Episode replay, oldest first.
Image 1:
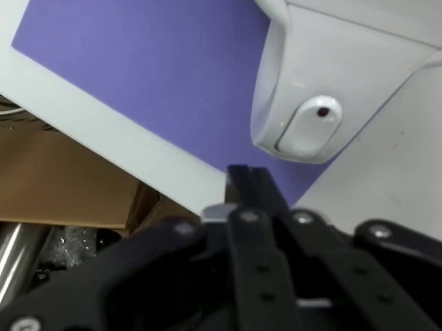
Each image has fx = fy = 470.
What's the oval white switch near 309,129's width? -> around 1.6 centimeters
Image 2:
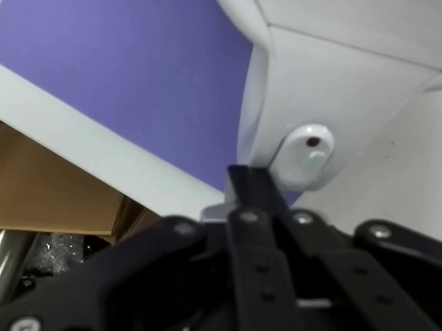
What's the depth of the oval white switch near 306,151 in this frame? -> around 16.0 centimeters
